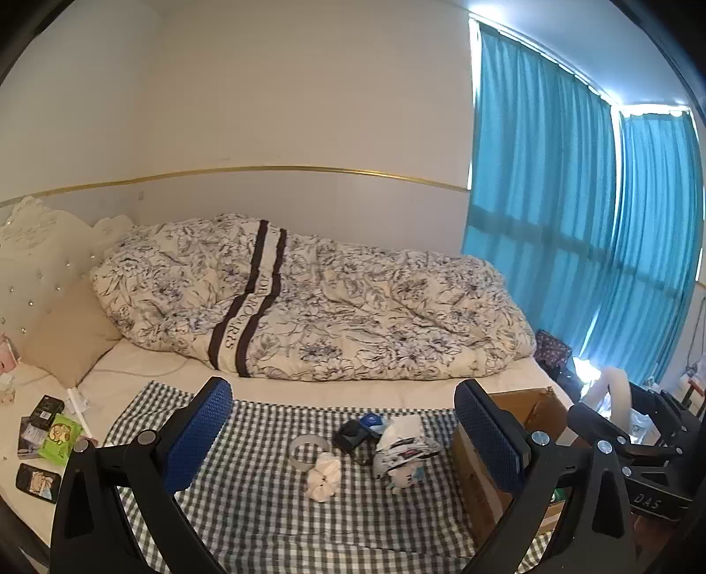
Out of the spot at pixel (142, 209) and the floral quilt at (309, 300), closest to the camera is the floral quilt at (309, 300).
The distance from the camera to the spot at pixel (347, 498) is 39 centimeters.
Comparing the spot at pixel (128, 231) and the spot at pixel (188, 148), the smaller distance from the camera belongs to the spot at pixel (128, 231).
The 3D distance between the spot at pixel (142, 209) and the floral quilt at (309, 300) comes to 128 centimeters.
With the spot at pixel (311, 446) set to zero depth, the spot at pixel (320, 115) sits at 64 centimeters.
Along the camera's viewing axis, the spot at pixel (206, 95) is 106 centimeters out.
